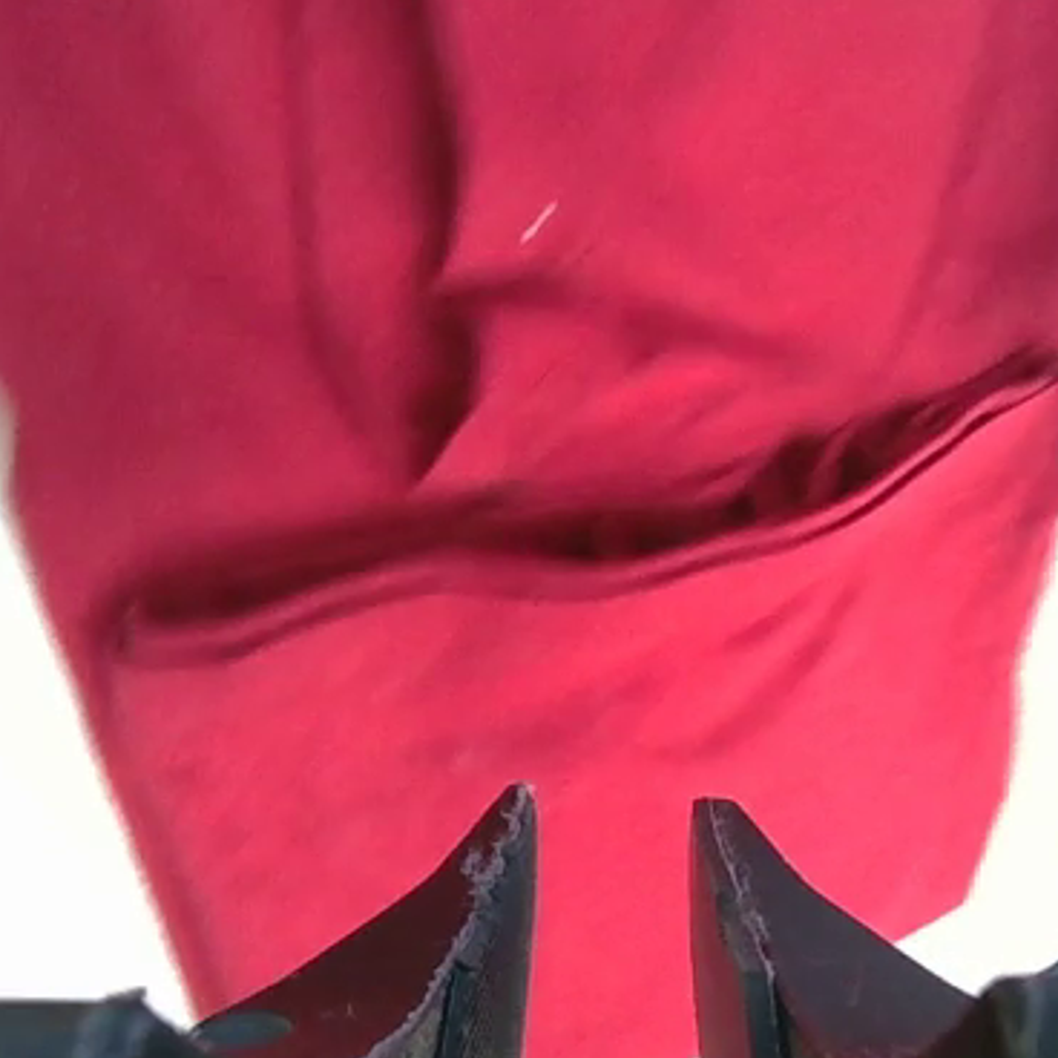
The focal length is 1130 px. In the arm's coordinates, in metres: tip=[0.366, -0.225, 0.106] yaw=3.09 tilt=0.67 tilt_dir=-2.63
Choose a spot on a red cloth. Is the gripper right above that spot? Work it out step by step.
Red cloth: pixel (536, 375)
Going straight down, the gripper lands at: (381, 585)
Offset right in the image ≈ 0.033 m
Offset up in the image ≈ 0.034 m
Image right, in the arm's axes = (cos(yaw), sin(yaw)) = (cos(3.09), sin(3.09)) = (-0.999, 0.052)
Image up, in the arm's axes = (-sin(yaw), cos(yaw)) = (-0.052, -0.999)
Move = offset right · image right + offset up · image up = 0.033 · (-0.999, 0.052) + 0.034 · (-0.052, -0.999) = (-0.035, -0.032) m
New position = tip + move = (0.366, -0.225) + (-0.035, -0.032) = (0.331, -0.257) m
Distance to move = √((-0.035)² + (-0.032)²) = 0.047 m
Lined up (within 0.02 m)? 0.047 ≥ 0.02, so no
